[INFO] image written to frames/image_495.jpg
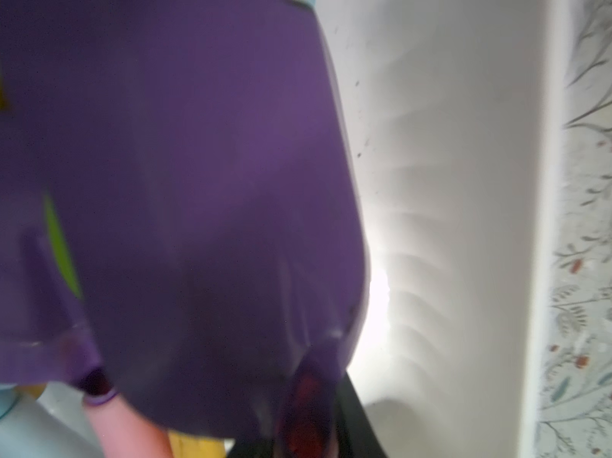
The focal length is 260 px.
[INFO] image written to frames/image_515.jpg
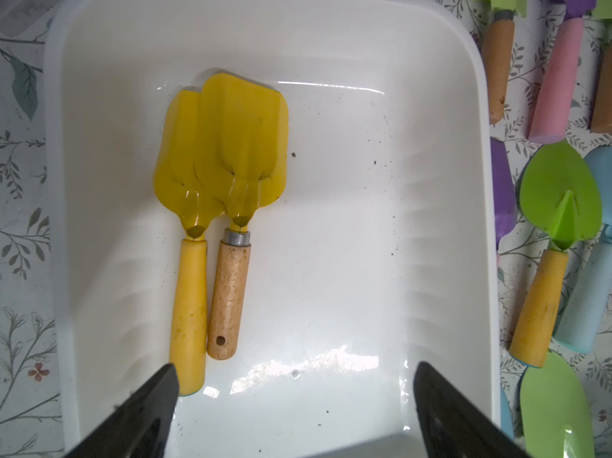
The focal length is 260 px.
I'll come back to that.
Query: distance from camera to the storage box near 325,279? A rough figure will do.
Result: ~9 inches
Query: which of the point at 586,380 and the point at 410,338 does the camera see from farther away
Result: the point at 586,380
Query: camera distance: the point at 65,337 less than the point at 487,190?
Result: yes
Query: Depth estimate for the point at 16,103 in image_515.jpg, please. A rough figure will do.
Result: ~7 inches
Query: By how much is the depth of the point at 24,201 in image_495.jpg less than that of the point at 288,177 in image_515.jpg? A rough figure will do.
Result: 5 inches
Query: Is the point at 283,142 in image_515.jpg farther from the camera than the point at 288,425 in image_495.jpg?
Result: yes
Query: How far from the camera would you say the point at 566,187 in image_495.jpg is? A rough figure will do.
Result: ~6 inches
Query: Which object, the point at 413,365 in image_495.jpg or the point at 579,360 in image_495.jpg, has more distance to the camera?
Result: the point at 579,360 in image_495.jpg
